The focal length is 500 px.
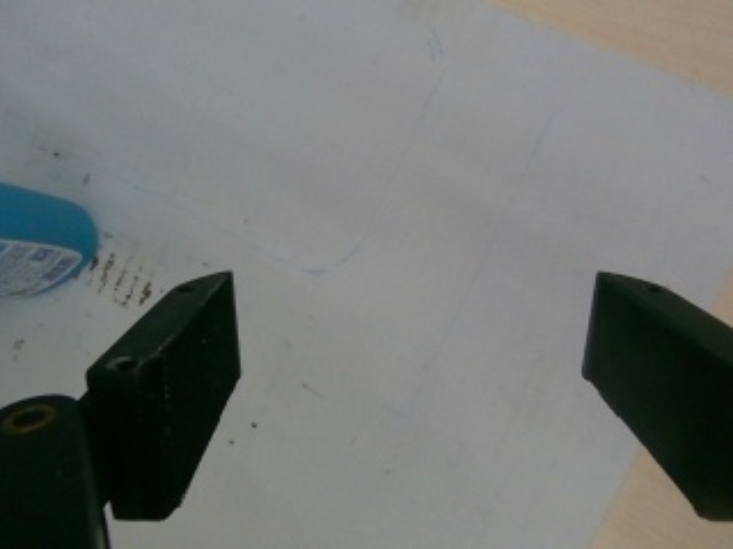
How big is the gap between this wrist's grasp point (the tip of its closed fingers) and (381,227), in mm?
198

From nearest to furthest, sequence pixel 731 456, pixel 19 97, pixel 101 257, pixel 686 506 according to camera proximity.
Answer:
pixel 731 456 → pixel 686 506 → pixel 101 257 → pixel 19 97

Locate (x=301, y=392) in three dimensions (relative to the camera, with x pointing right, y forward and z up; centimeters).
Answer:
(-4.0, 30.7, -7.3)

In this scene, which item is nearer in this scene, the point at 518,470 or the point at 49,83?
the point at 518,470

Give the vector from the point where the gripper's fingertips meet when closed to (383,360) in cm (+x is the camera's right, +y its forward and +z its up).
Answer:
(0.2, 18.7, -4.3)

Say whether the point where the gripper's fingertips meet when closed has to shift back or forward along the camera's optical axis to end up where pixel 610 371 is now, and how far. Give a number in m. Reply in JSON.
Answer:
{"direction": "back", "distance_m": 0.018}

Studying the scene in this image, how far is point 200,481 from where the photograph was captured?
313 millimetres

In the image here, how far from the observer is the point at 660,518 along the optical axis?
270 mm

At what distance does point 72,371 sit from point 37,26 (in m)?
0.26

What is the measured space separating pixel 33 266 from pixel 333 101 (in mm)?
210

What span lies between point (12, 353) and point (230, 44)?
0.862 ft

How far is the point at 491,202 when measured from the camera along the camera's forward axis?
0.30m

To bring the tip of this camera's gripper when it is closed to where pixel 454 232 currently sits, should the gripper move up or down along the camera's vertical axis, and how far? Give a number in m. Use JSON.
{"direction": "up", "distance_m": 0.034}

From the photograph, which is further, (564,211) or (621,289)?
(564,211)

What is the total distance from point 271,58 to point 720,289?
0.30 metres

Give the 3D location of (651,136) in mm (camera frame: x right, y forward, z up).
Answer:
(164, 285, 80)

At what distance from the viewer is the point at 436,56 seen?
1.019 feet

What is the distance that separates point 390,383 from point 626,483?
141mm

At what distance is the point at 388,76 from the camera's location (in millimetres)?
315

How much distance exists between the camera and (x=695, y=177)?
0.28 meters

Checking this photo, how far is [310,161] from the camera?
1.044 ft

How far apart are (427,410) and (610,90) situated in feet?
0.71

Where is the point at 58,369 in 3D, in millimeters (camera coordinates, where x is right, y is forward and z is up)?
(-211, 337, -65)

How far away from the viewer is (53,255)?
30.5 centimetres

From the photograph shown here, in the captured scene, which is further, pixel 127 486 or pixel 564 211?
pixel 564 211

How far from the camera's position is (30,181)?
0.35 meters

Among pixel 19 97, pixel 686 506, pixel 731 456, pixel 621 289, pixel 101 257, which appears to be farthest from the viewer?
pixel 19 97
